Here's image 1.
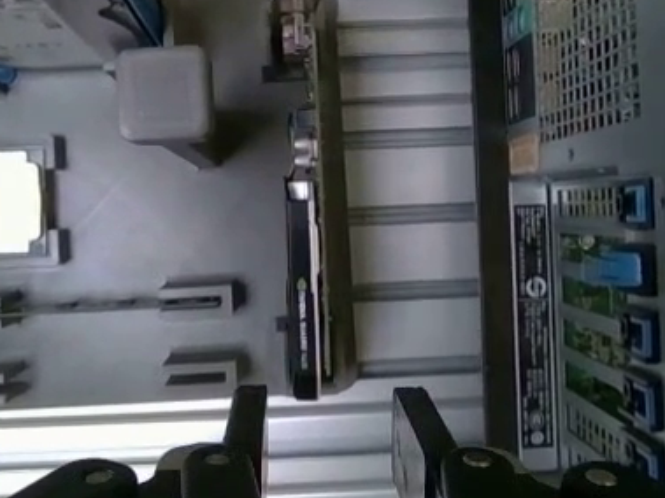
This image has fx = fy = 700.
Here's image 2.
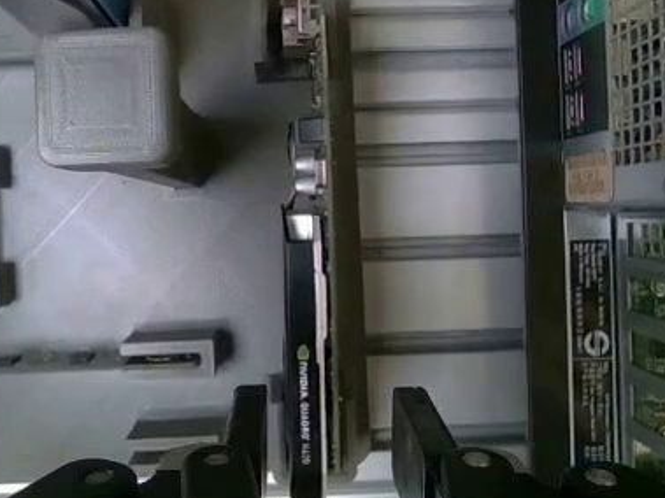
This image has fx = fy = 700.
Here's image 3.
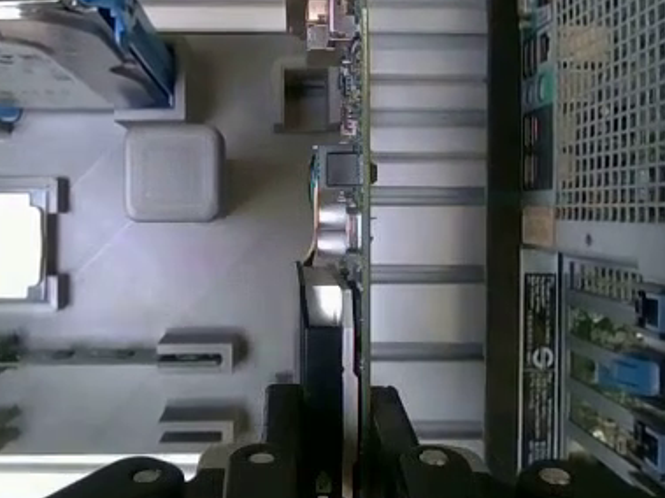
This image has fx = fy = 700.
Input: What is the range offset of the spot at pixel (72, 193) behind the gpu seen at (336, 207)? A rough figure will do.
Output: 17 centimetres
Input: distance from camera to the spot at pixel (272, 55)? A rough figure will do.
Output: 34 centimetres
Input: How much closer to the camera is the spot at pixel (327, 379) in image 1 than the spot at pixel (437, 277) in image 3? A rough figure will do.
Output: 6 centimetres
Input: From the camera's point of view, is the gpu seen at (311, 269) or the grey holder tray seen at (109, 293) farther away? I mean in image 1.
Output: The grey holder tray
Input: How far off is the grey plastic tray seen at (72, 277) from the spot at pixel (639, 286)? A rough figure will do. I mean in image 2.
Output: 22 centimetres
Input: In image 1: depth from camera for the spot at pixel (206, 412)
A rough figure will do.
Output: 36 centimetres
